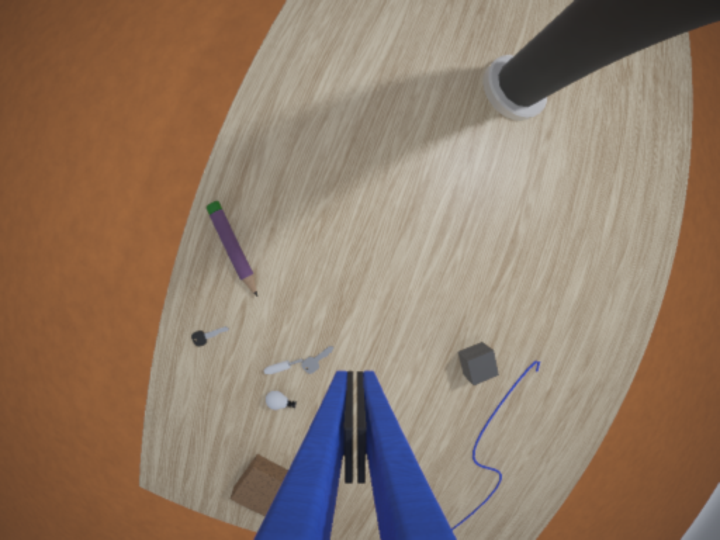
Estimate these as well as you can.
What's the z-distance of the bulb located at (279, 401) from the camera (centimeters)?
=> 38.7 cm from the camera.
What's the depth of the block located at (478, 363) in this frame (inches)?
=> Roughly 15.2 in from the viewpoint.
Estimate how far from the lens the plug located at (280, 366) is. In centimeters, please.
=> About 39.4 cm.
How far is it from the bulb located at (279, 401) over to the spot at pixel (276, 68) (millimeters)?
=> Around 401 mm, point to point.
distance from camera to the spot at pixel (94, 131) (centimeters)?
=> It's roughly 104.6 cm from the lens.
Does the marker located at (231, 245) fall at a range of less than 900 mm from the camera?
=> Yes
